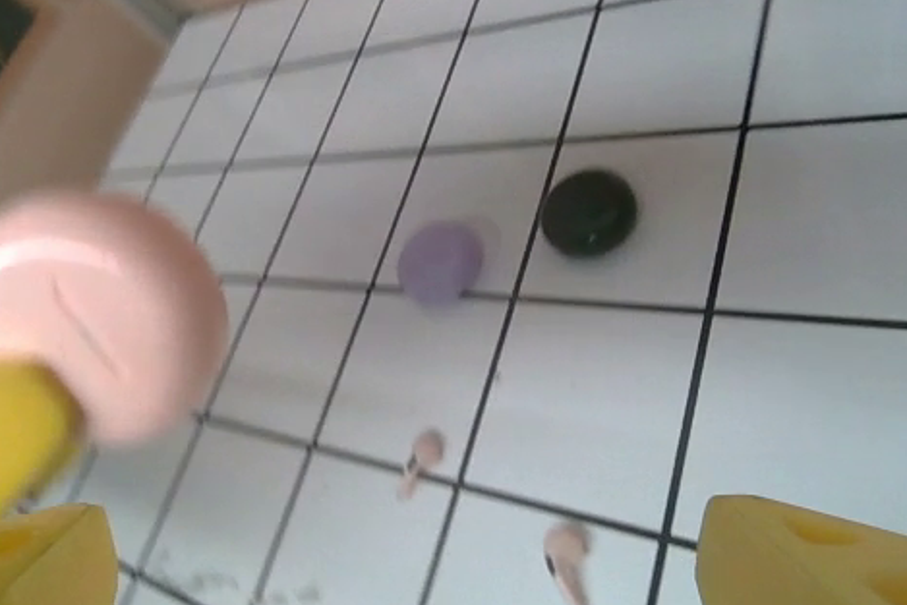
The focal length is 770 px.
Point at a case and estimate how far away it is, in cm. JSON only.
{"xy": [89, 312], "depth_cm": 12.6}
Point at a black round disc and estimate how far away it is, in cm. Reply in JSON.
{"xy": [586, 215], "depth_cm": 37.8}
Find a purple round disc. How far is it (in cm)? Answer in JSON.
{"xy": [441, 261], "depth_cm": 42.0}
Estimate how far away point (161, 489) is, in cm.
48.4
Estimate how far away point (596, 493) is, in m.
0.33
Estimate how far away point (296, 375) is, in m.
0.47
